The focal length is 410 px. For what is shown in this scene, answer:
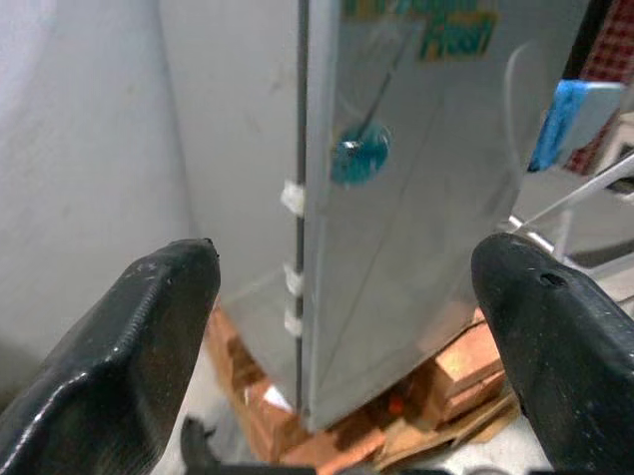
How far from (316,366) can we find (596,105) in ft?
3.371

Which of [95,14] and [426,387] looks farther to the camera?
[426,387]

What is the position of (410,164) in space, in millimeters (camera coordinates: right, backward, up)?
(107, -462, 83)

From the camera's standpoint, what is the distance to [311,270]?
0.479m

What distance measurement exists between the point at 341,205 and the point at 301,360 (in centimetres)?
29.7

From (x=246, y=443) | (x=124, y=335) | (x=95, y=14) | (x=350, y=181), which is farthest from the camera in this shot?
(x=246, y=443)

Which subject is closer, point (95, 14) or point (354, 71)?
point (354, 71)

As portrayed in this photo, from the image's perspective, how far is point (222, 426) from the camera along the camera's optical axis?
3.005 feet

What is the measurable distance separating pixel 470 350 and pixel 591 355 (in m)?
0.893

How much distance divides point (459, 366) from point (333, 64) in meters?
0.710

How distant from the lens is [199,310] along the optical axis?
0.087 meters

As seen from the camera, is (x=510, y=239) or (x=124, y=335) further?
(x=510, y=239)

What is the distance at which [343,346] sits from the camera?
0.590 metres

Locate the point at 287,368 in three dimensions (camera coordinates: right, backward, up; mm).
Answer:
(-50, -679, -219)

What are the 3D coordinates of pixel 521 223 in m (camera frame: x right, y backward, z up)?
(0.460, -0.909, 0.032)

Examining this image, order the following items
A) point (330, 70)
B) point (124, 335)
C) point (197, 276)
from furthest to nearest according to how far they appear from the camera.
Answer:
point (330, 70), point (197, 276), point (124, 335)

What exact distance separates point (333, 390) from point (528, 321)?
0.624m

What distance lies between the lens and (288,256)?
510 mm

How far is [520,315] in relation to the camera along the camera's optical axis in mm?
80

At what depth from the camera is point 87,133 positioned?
2.441 feet

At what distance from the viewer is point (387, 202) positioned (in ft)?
1.554

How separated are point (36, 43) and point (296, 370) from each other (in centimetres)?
65.5

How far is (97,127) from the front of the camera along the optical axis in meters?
0.748
